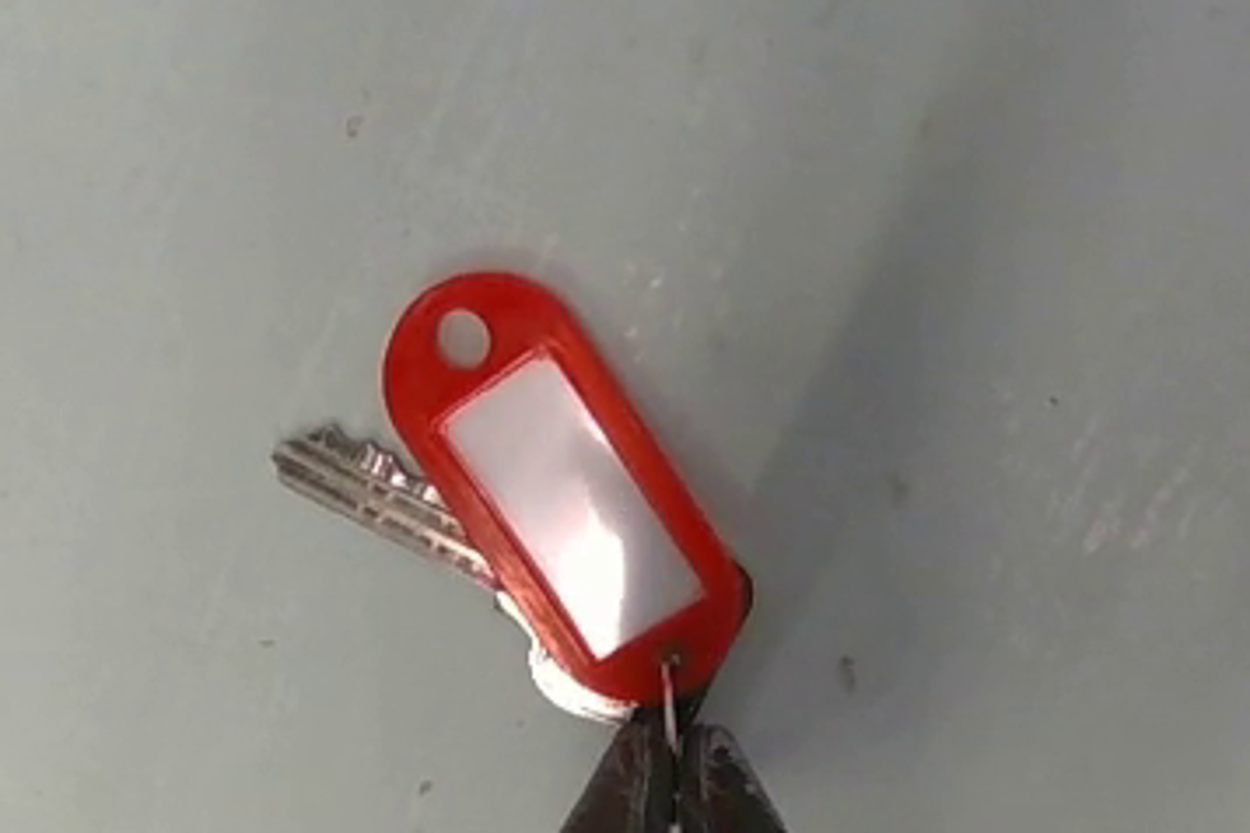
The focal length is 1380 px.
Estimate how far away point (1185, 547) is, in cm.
14.0
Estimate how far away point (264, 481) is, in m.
0.149
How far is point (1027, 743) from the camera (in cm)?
14.8
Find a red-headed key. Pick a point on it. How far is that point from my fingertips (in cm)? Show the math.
Where the fingertips would meet: pixel (676, 757), depth ≈ 14.9 cm
Red-headed key: pixel (505, 404), depth ≈ 14.1 cm
Forward = object depth − fingertip depth = 14.1 − 14.9 = -0.8 cm
Right of the fingertips ≈ -1.8 cm
Down from the fingertips ≈ -3.7 cm
Total distance = √(forward² + right² + down²) = √((-0.8)² + (-1.8)² + (-3.7)²) = 4.2 cm
